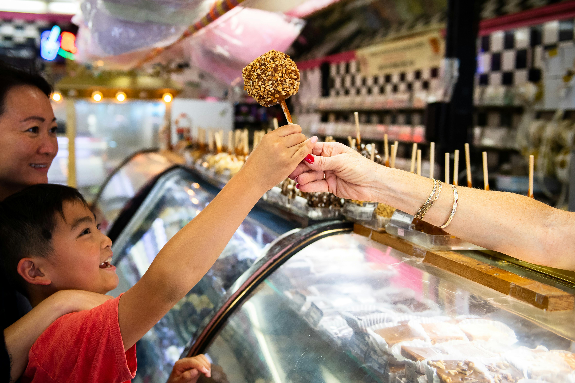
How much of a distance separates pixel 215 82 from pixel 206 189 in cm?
188

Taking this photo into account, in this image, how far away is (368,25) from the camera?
6.08 metres

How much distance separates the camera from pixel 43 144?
1618mm

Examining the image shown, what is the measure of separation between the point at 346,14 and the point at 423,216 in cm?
535

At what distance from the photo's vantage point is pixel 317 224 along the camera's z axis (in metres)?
1.73

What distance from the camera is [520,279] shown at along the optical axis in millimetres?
1161

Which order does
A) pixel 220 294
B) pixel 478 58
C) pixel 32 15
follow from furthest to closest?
pixel 32 15 → pixel 478 58 → pixel 220 294

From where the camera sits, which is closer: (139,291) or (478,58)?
(139,291)

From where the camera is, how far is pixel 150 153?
4.37 metres

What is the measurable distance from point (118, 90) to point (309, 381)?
4.26 meters

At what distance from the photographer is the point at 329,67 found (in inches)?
303

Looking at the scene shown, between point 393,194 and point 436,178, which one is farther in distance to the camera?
point 436,178

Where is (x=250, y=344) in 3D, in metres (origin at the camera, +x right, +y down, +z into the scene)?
(-0.13, 0.52, 1.46)

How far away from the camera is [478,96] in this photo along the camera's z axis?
4725 millimetres

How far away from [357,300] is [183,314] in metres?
1.07

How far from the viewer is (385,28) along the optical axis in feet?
19.5

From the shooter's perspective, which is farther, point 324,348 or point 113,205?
point 113,205

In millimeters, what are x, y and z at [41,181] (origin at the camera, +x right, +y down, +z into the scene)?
(-957, -39, 1645)

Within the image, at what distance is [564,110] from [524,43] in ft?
3.06

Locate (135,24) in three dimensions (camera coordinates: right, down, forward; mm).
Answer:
(-960, -1053, 2667)

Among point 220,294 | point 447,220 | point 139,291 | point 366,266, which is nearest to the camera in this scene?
point 139,291

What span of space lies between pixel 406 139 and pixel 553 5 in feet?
6.34

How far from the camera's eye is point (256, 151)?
37.5 inches
